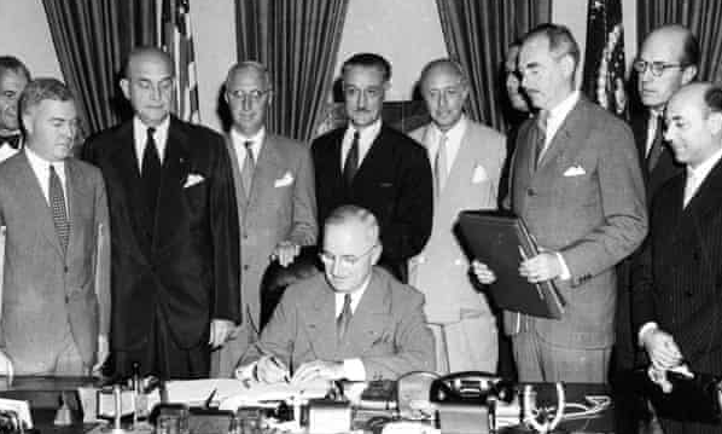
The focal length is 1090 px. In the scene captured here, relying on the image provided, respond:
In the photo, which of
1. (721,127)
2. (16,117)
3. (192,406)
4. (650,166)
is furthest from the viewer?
(16,117)

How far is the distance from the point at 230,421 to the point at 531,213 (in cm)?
172

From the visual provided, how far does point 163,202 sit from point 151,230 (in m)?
0.13

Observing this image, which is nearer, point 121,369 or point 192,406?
point 192,406

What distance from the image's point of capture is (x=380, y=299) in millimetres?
3708

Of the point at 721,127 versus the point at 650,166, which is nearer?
the point at 721,127

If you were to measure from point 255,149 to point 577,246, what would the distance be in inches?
71.0

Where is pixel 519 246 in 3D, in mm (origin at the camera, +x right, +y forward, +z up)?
(556, 3850, -102)

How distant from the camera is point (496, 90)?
676 centimetres

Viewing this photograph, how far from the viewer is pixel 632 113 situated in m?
6.14

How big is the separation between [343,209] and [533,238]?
756mm

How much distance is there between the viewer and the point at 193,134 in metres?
4.78

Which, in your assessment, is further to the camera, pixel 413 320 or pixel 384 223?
pixel 384 223

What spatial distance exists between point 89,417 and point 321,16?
4.50 m

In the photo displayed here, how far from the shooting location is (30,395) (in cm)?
339

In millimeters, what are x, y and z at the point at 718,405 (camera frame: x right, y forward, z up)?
(1070, 3297, -564)

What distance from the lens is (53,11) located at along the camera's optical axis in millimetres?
7393

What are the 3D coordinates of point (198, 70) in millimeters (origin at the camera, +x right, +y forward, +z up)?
(-1134, 7614, 1019)

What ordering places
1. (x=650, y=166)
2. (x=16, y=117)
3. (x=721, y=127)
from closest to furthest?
1. (x=721, y=127)
2. (x=650, y=166)
3. (x=16, y=117)

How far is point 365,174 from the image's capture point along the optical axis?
5013 millimetres

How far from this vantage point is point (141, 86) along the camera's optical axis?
469cm

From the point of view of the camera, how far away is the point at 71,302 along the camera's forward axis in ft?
13.7

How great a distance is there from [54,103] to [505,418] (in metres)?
2.15
